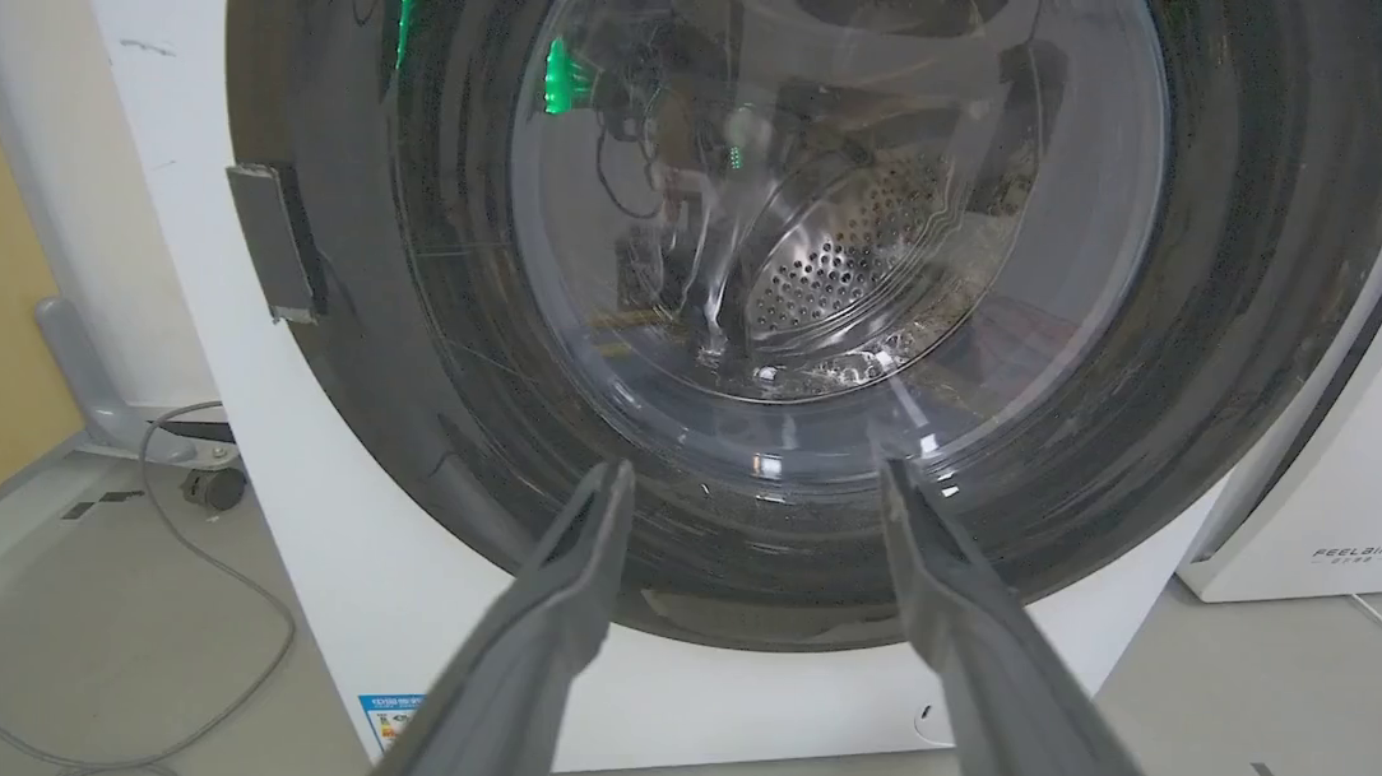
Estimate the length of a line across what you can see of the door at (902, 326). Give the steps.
Actual size ≈ 47.2 cm
Endpoints: (314, 326), (1338, 326)
Size in the image = 1338 − 314 = 1024 px
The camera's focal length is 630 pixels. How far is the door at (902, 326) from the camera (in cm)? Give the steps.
Depth = focal length × actual size / size in the image = 630 × 47.2 / 1024 = 29.0 cm
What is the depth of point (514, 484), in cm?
31.6
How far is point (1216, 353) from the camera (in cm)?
30.9
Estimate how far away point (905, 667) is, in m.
0.486
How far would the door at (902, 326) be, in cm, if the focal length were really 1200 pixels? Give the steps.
Depth = focal length × actual size / size in the image = 1200 × 47.2 / 1024 = 55.3 cm
